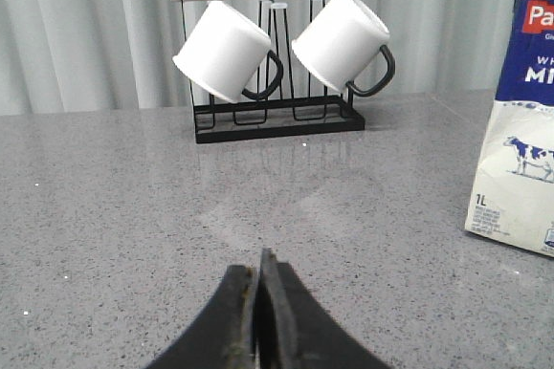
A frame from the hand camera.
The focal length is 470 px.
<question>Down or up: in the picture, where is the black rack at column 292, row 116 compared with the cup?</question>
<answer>down</answer>
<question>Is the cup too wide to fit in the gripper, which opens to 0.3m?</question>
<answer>no</answer>
